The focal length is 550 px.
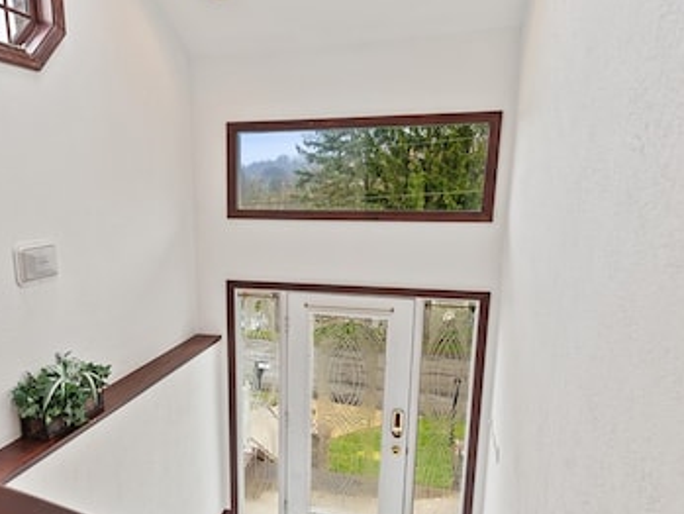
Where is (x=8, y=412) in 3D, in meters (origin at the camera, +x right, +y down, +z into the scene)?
(-1.37, 0.64, 2.03)

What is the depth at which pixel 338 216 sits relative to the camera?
3.56m

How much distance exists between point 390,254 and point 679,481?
9.14ft

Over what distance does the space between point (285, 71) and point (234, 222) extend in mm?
1006

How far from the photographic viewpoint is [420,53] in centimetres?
336

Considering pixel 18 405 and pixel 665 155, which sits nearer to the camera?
pixel 665 155

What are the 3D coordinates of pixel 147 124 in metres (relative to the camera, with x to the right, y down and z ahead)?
(-1.14, -0.76, 3.11)

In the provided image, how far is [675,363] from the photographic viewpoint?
814 mm

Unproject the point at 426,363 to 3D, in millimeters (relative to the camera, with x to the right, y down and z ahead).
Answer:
(543, 730, 3717)

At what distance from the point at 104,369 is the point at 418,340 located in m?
2.03

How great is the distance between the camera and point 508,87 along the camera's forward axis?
330cm

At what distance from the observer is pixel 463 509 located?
3748 millimetres

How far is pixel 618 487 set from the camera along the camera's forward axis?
0.99 m

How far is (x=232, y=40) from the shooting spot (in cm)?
341

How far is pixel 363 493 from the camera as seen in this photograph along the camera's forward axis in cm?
393

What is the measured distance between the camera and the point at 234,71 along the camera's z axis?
356 centimetres

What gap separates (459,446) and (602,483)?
284 centimetres

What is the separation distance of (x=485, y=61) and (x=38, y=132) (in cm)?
240

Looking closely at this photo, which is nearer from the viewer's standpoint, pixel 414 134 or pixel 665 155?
pixel 665 155

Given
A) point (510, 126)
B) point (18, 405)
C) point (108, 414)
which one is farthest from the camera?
point (510, 126)

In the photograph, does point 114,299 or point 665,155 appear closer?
point 665,155

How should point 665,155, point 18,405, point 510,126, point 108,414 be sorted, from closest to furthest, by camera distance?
point 665,155, point 18,405, point 108,414, point 510,126

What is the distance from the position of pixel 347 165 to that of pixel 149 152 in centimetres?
123
